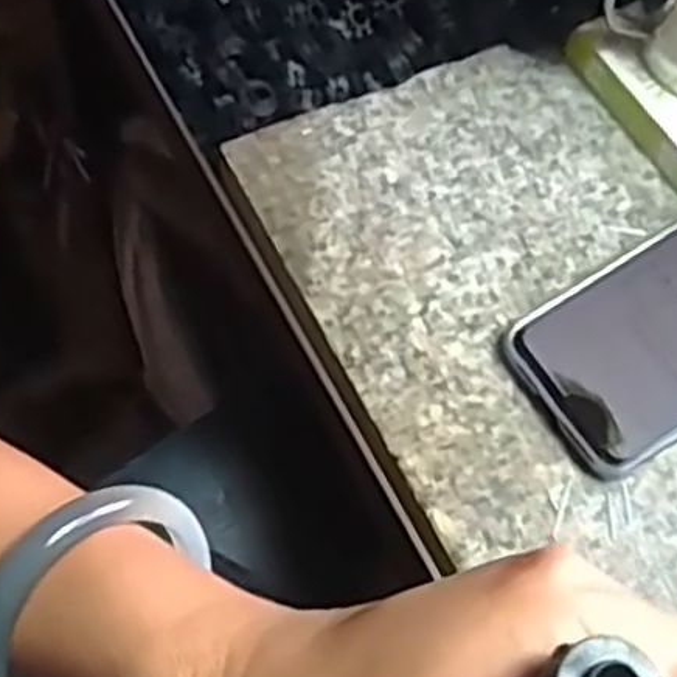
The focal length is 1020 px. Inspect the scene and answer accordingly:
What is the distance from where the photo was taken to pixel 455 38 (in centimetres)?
50.1

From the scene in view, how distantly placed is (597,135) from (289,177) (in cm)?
14.6

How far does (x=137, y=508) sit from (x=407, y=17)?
0.321 metres

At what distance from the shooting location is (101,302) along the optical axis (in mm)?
975

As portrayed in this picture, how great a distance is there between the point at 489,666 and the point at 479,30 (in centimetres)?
38.4

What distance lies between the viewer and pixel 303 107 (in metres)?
0.475

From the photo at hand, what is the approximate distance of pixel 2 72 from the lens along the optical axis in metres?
1.291

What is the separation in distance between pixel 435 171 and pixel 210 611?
28.7 cm

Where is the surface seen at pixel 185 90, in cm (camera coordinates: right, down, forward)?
(-7.1, -11.4, 48.1)

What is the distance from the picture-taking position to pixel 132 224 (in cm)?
86.9

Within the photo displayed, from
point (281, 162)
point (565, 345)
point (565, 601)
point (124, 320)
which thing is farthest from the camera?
point (124, 320)

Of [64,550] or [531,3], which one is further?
[531,3]

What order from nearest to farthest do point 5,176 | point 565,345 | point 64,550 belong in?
1. point 64,550
2. point 565,345
3. point 5,176

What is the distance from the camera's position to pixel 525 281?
0.439 metres

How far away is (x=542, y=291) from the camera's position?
0.438m

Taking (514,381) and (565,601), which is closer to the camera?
(565,601)

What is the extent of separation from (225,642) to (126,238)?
0.698 m

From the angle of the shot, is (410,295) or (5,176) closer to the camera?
(410,295)

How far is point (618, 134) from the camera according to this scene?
48.2 cm

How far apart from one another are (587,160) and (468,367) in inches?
4.93

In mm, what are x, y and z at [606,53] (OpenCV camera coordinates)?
(123, -130, 478)

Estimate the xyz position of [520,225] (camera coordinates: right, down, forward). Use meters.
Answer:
(0.080, -0.049, 0.453)

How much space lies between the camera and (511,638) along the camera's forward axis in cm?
17.7
